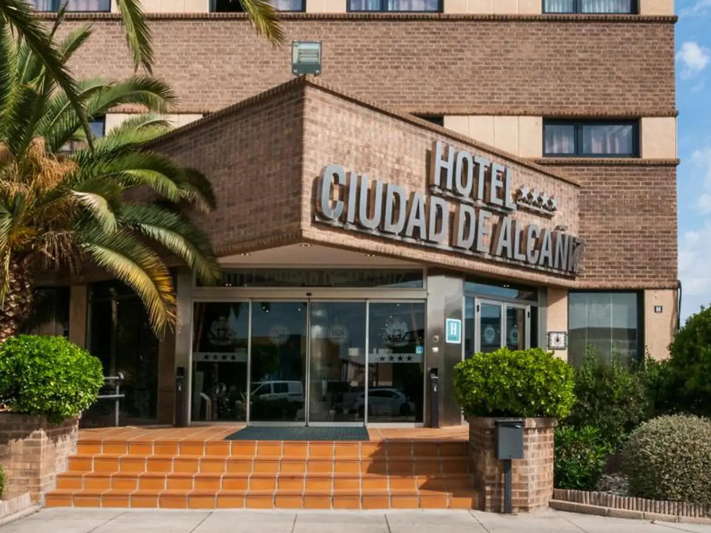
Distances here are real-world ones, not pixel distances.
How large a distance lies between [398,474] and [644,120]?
1191 cm

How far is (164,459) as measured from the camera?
13129 mm

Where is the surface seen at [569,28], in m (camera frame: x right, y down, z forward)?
(4.89, -5.47, 21.23)

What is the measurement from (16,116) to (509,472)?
29.4 feet

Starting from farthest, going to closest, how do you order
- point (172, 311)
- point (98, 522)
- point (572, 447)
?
1. point (172, 311)
2. point (572, 447)
3. point (98, 522)

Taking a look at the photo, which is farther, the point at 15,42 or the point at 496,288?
the point at 496,288

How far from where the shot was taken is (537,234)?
1867cm

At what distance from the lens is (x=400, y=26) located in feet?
69.1

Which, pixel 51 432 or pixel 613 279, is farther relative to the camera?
pixel 613 279

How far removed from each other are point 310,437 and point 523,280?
634 centimetres

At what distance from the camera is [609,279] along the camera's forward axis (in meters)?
20.8

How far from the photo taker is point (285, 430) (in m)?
16.0

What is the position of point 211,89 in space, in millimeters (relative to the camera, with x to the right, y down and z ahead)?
(-3299, -4054, 20611)

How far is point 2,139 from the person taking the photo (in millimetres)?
13903

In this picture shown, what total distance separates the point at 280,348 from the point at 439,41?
27.6 ft

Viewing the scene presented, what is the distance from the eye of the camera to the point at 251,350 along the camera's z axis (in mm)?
17305

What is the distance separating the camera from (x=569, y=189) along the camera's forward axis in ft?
65.4

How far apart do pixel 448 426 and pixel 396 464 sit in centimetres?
405

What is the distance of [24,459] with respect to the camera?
11.7 meters

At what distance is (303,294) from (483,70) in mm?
7337

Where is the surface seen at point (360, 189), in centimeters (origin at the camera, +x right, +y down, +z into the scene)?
(7, -125, 1471)

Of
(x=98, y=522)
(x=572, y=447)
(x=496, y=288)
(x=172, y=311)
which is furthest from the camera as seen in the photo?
(x=496, y=288)

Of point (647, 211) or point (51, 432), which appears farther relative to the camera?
point (647, 211)
